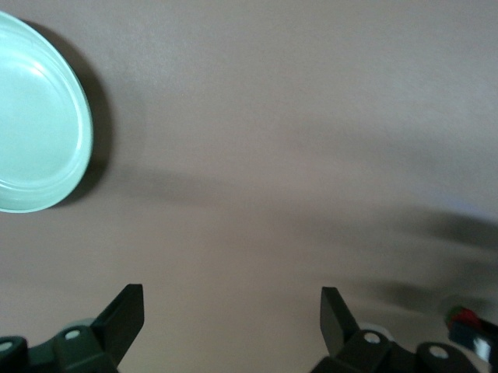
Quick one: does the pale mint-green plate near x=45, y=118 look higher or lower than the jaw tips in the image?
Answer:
Higher.
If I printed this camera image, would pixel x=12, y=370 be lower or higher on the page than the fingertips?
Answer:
Lower.
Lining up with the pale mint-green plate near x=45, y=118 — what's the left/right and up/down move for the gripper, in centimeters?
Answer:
Left: 20.5 cm, then up: 12.3 cm.
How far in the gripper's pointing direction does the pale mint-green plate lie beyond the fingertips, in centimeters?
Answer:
15.8 cm.
